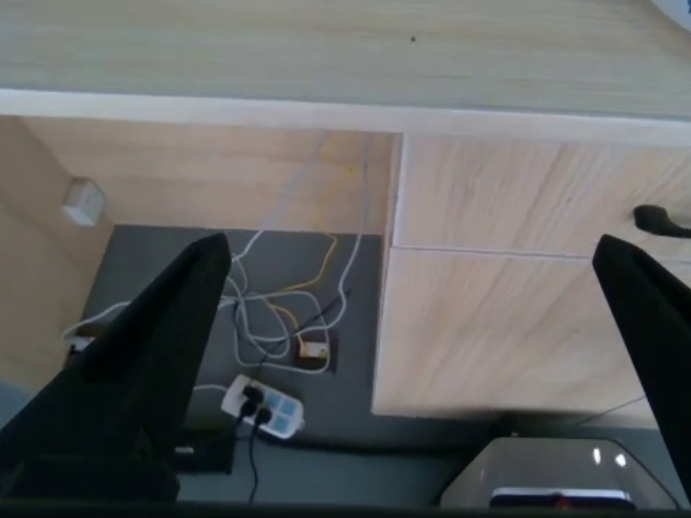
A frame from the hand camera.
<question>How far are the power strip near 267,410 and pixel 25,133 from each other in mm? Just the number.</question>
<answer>695</answer>
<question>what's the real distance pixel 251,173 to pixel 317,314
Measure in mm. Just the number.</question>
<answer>338</answer>
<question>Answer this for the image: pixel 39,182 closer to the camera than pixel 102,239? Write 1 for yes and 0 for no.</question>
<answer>1</answer>
